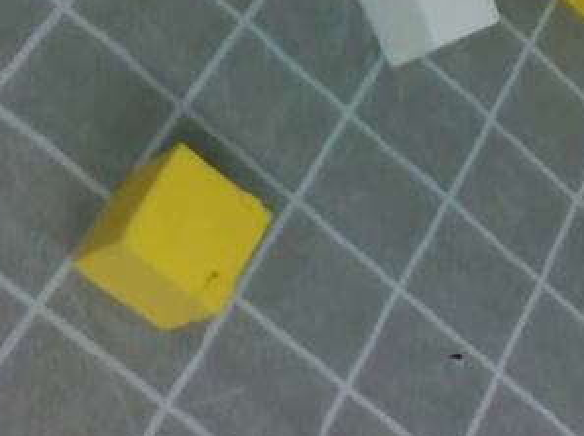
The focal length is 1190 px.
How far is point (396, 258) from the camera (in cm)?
40.5
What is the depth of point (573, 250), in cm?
44.9
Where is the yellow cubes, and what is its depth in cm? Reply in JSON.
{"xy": [174, 236], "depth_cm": 32.4}
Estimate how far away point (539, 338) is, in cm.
42.9
